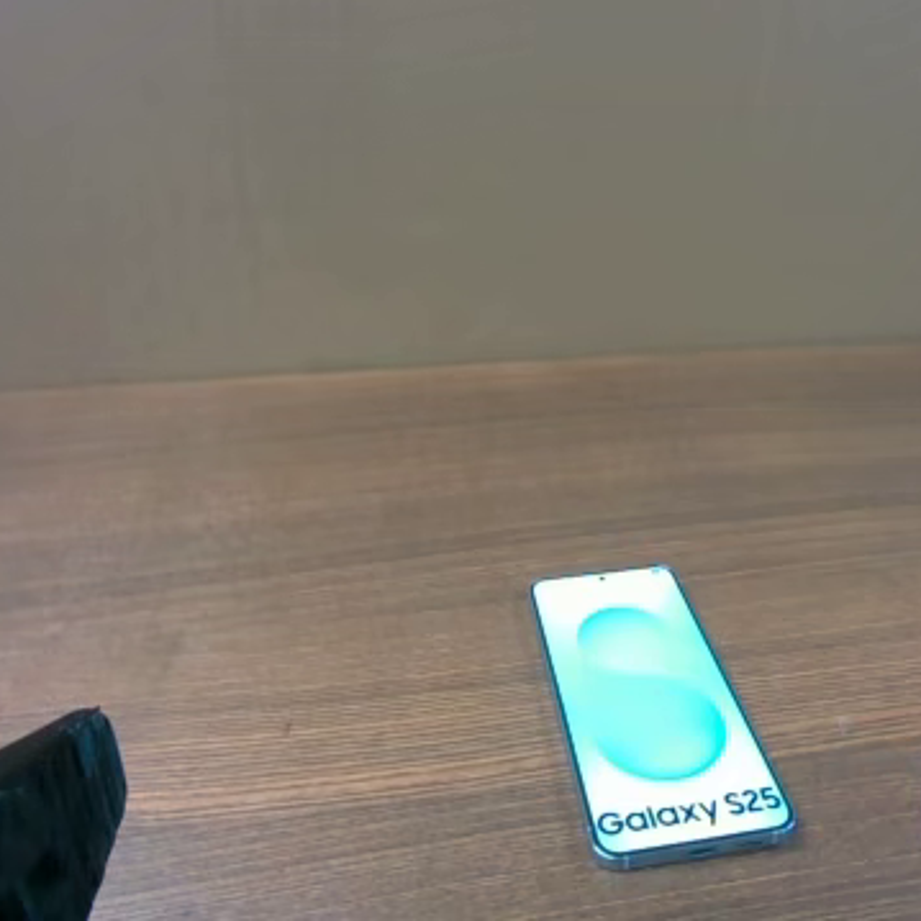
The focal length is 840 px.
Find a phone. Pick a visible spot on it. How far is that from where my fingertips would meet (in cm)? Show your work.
Where the fingertips would meet: pixel (529, 755), depth ≈ 9.5 cm
Phone: pixel (686, 801), depth ≈ 28.6 cm
Forward = object depth - fingertip depth = 28.6 - 9.5 = 19.1 cm
Right of the fingertips ≈ 5.2 cm
Down from the fingertips ≈ 8.4 cm
Distance = √(forward² + right² + down²) = √(19.1² + 5.2² + 8.4²) = 21.5 cm
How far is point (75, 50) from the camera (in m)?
0.496
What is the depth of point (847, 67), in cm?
57.0
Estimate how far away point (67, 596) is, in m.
0.394
